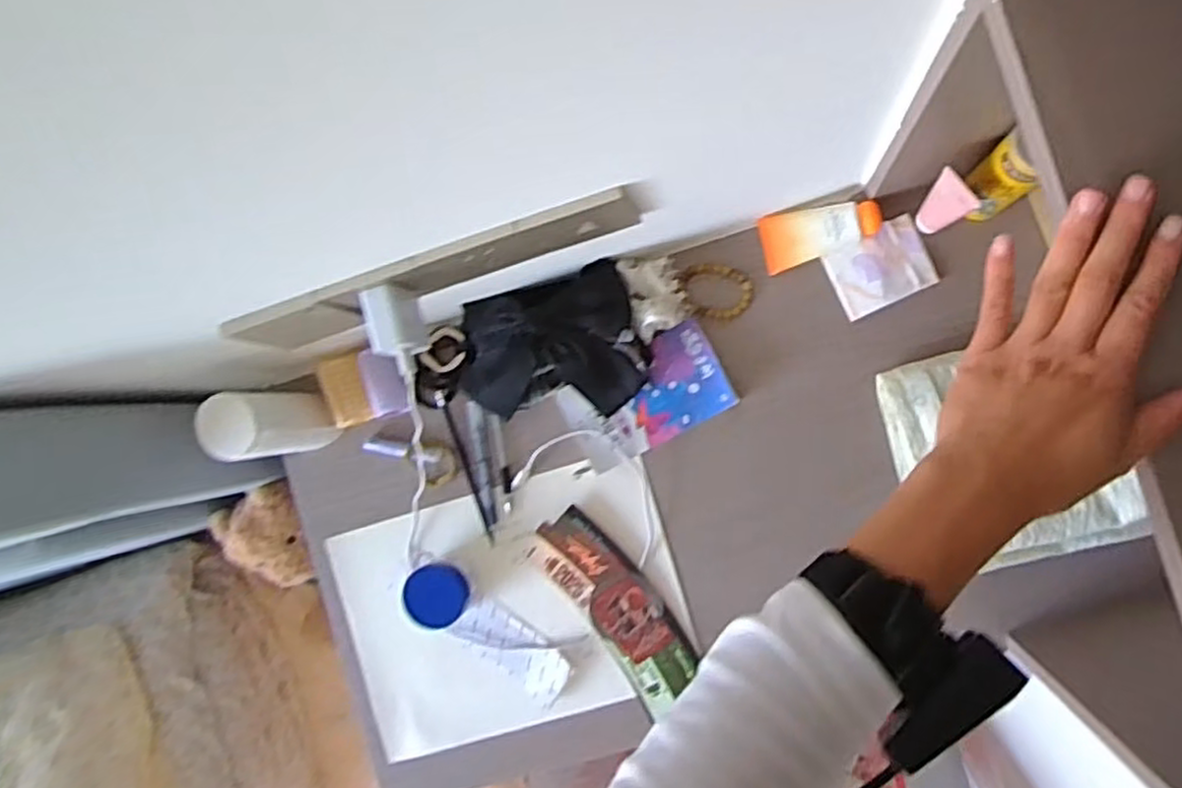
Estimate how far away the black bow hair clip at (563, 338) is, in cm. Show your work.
Edge pixels: (459, 376), (646, 375)
Actual size ≈ 19.0 cm
Size in the image = √((646 − 459)² + (376 − 375)²) = 187 px
Focal length ≈ 740 px
Depth = focal length × actual size ÷ size in the image = 740 × 19.0 ÷ 187 = 75.2 cm
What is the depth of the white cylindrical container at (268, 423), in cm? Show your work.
Edge pixels: (193, 430), (342, 430)
Actual size ≈ 14.8 cm
Size in the image = 342 − 193 = 149 px
Depth = focal length × actual size ÷ size in the image = 740 × 14.8 ÷ 149 = 73.5 cm
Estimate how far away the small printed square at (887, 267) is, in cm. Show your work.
Edge pixels: (834, 290), (926, 247)
Actual size ≈ 10.3 cm
Size in the image = √((926 − 834)² + (290 − 247)²) = 102 px
Depth = focal length × actual size ÷ size in the image = 740 × 10.3 ÷ 102 = 74.7 cm
